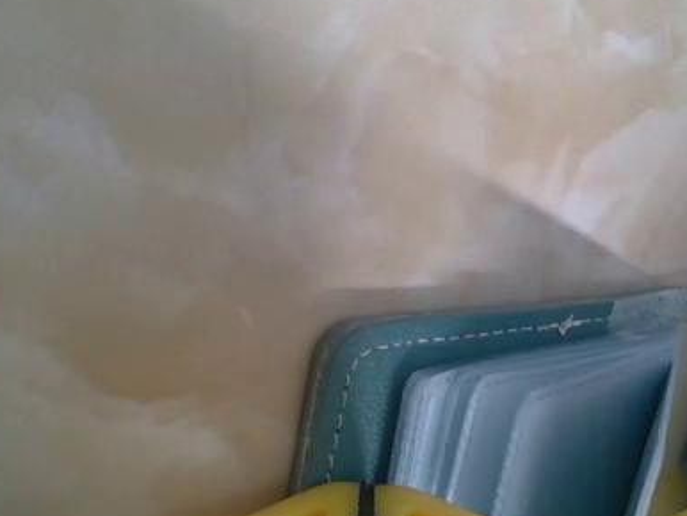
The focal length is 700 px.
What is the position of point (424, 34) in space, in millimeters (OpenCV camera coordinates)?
(9, -26, 82)

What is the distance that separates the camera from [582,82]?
0.337ft

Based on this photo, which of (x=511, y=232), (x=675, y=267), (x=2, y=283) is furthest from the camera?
(x=675, y=267)

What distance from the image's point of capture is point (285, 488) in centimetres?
9.1

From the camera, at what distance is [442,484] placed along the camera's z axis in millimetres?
98

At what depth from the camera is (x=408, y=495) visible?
0.084 metres

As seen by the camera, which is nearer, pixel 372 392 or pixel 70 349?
pixel 70 349

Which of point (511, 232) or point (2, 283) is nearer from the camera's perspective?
point (2, 283)

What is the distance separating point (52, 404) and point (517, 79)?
69 millimetres

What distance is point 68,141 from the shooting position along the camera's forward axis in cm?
6.2

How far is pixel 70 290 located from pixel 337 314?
0.033 m

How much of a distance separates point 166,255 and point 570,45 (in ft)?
0.211

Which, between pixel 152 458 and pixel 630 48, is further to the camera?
pixel 630 48

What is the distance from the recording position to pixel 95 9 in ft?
0.196

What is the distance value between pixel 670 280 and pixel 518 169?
0.059 metres

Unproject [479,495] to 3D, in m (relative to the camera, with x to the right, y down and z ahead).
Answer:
(0.020, 0.036, 0.104)

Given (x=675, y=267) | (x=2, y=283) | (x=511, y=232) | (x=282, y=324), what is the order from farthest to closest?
1. (x=675, y=267)
2. (x=511, y=232)
3. (x=282, y=324)
4. (x=2, y=283)

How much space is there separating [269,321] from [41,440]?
2.7 centimetres

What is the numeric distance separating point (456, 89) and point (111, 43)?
0.043 metres

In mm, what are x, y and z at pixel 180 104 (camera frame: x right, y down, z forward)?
(-15, -15, 67)

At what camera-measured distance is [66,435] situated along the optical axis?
70 mm

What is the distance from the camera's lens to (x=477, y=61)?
88 millimetres

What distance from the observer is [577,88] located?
10.2 cm
